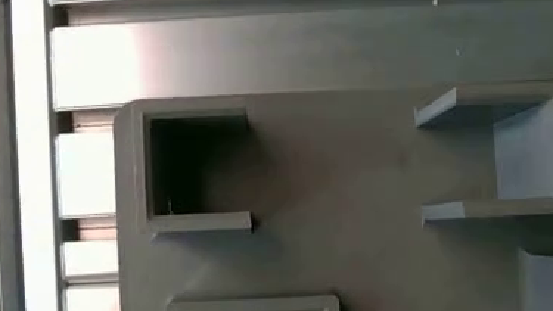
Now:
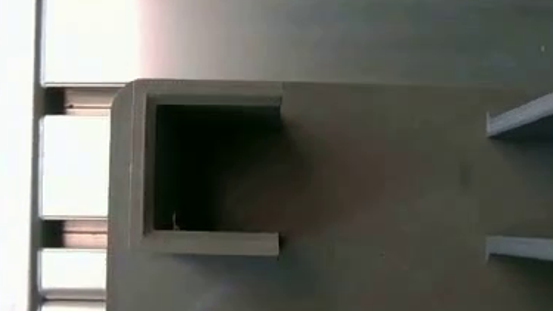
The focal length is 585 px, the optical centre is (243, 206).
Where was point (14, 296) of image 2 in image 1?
[43, 285]
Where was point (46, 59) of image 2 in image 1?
[57, 89]
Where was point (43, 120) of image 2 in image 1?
[57, 138]
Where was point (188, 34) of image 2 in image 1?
[171, 60]
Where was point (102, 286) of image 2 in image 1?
[115, 269]
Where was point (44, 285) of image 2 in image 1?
[68, 272]
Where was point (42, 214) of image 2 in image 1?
[61, 215]
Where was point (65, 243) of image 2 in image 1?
[81, 238]
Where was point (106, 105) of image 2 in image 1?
[108, 122]
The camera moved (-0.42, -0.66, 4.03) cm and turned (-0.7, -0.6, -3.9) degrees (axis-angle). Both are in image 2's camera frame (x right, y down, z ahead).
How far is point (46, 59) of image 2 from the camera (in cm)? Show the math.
In image 1: (57, 89)
Lens distortion: small
With the camera's turn undone = (57, 89) rotated by (0.7, 0.6, 3.9) degrees = (72, 70)
Disparity in x = 72 - 46 = 26 px
Pixels from centre = 72 - 243 = -171 px
Depth = (focal length * move right - pixels from centre * move ahead) / disparity = (585 * (-0.42) - (-171) * 4.03) / 26 = (-245.7 - (-689.13)) / 26 = 443.43 / 26 = 17.1 cm
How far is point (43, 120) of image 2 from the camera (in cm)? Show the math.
In image 1: (57, 138)
Lens distortion: small
With the camera's turn undone = (57, 138) rotated by (0.7, 0.6, 3.9) degrees = (69, 119)
Disparity in x = 69 - 43 = 26 px
Pixels from centre = 69 - 243 = -174 px
Depth = (focal length * move right - pixels from centre * move ahead) / disparity = (585 * (-0.42) - (-174) * 4.03) / 26 = (-245.7 - (-701.22)) / 26 = 455.52 / 26 = 17.5 cm
